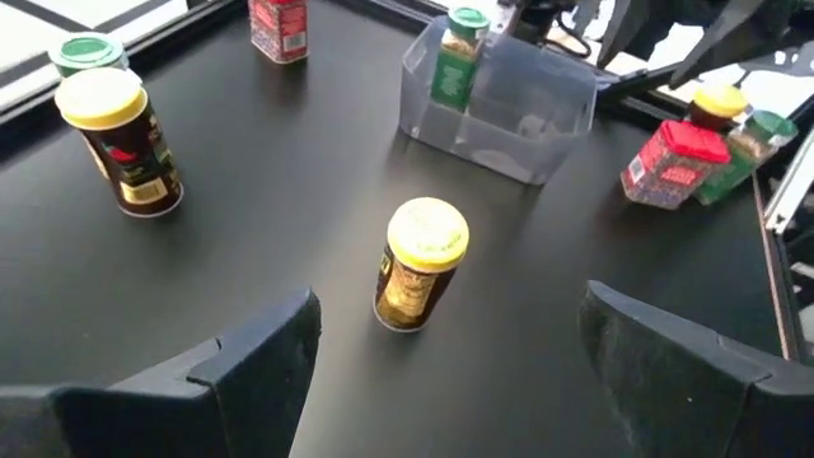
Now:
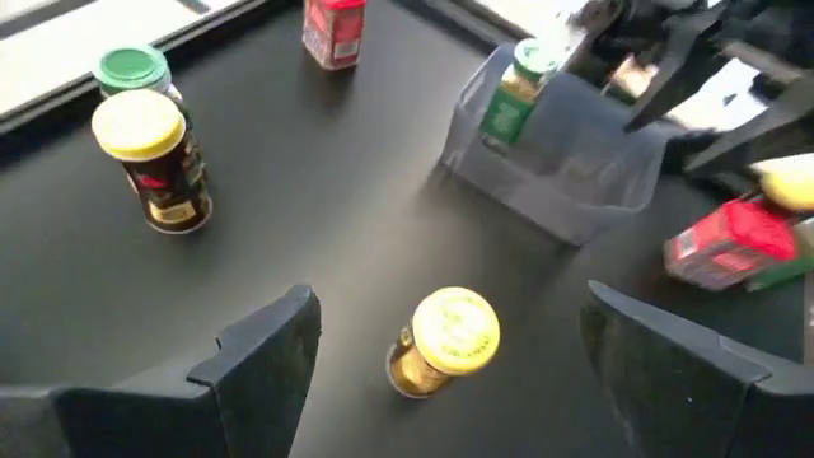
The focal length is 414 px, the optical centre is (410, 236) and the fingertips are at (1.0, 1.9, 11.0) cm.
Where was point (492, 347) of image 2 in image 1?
[464, 242]
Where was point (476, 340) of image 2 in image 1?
[448, 236]
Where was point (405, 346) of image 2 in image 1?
[386, 274]
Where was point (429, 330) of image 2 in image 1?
[404, 234]
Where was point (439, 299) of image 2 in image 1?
[408, 208]
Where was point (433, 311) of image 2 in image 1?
[404, 218]
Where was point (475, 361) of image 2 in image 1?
[452, 254]
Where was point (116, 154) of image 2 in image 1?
[83, 123]
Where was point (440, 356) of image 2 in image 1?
[418, 255]
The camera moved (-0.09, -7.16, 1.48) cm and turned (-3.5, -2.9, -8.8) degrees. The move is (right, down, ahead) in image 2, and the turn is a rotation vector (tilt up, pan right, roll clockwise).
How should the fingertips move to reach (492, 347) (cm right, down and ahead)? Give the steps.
Same point in image 1: (464, 242)
Lens distortion: small
Corrected for the turn = (464, 242) rotated by (3.5, 2.9, 8.8) degrees = (486, 227)
Parallax in y = 227 - 347 = -120 px
Pixels from centre = 227 - 236 = -9 px
Depth = (focal length * move down - pixels from centre * move ahead) / parallax = (414 * (-7.16) - (-9) * 1.48) / (-120) = (-2964.24 - (-13.32)) / (-120) = -2950.92 / (-120) = 24.6 cm
Right of the camera = (x - centre x) * depth / focal length = (492 - 410) * 24.6 / 414 = 4.9 cm
Down from the camera = (y - centre y) * depth / focal length = (347 - 236) * 24.6 / 414 = 6.6 cm
From the fingertips = (right, down, depth) - fingertips = (4.9, 6.6, 24.6) - (1.0, 1.9, 11.0) = (3.9, 4.7, 13.6) cm
Would the fingertips close on that exact spot? no
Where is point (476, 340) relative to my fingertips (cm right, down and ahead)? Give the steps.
Same point in image 1: (448, 236)
Lens distortion: small
Corrected for the turn = (448, 236) rotated by (3.5, 2.9, 8.8) degrees = (471, 218)
Parallax in y = 218 - 340 = -122 px
Pixels from centre = 218 - 236 = -18 px
Depth = (focal length * move down - pixels from centre * move ahead) / parallax = (414 * (-7.16) - (-18) * 1.48) / (-122) = (-2964.24 - (-26.64)) / (-122) = -2937.6 / (-122) = 24.1 cm
Right of the camera = (x - centre x) * depth / focal length = (476 - 410) * 24.1 / 414 = 3.8 cm
Down from the camera = (y - centre y) * depth / focal length = (340 - 236) * 24.1 / 414 = 6.1 cm
From the fingertips = (right, down, depth) - fingertips = (3.8, 6.1, 24.1) - (1.0, 1.9, 11.0) = (2.8, 4.2, 13.1) cm
Would the fingertips close on that exact spot? no
